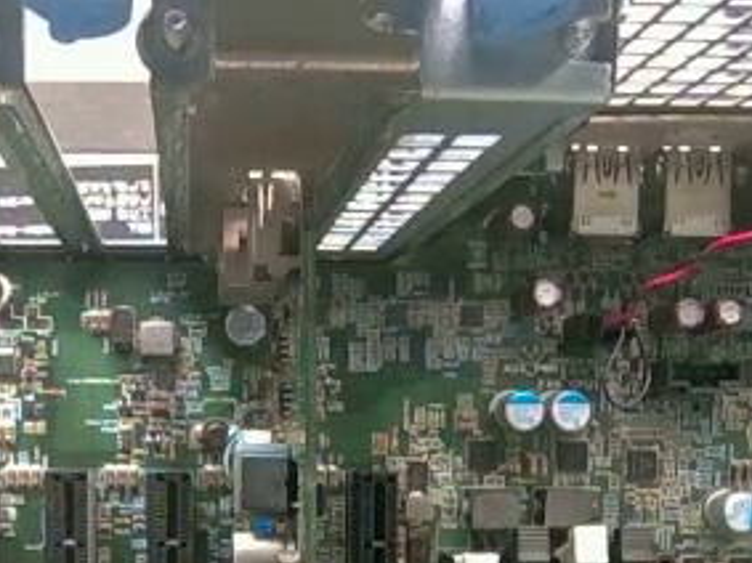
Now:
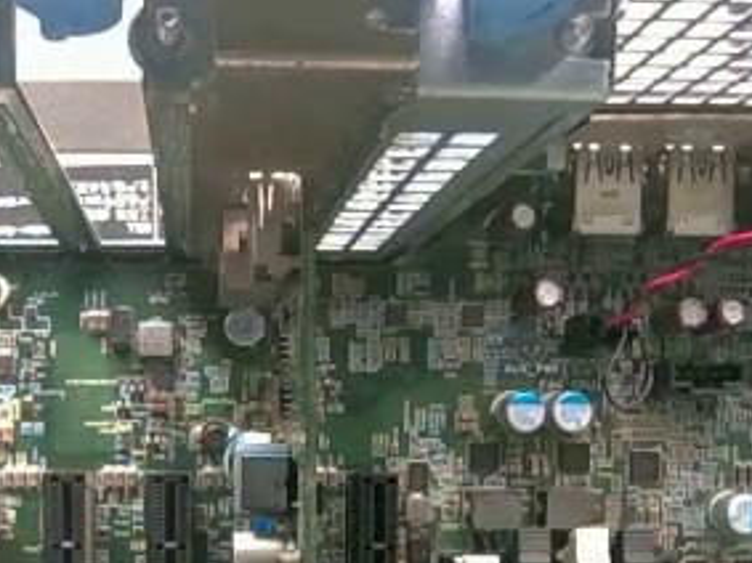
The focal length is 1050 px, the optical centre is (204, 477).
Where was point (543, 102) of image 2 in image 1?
[546, 104]
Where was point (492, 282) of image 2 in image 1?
[491, 283]
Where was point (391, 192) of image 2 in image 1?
[393, 193]
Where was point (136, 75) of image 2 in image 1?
[144, 77]
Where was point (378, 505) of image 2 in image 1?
[378, 504]
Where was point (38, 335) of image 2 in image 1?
[40, 335]
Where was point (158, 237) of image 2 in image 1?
[159, 237]
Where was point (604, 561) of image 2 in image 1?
[602, 559]
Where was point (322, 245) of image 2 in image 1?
[323, 245]
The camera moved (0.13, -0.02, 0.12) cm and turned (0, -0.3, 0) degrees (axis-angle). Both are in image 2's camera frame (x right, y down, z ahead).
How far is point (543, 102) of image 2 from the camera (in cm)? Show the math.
Match in image 1: (546, 104)
Lens distortion: small
With the camera's turn undone = (546, 104) rotated by (0, 0.3, 0) degrees = (552, 103)
Parallax in x = 552 − 543 = 9 px, too small to triangulate
Estimated depth ≈ 10.7 cm
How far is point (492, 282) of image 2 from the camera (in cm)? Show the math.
Match in image 1: (491, 283)
Lens distortion: small
With the camera's turn undone = (491, 283) rotated by (0, 0.3, 0) degrees = (497, 283)
Parallax in x = 497 − 492 = 5 px, too small to triangulate
Estimated depth ≈ 21.4 cm
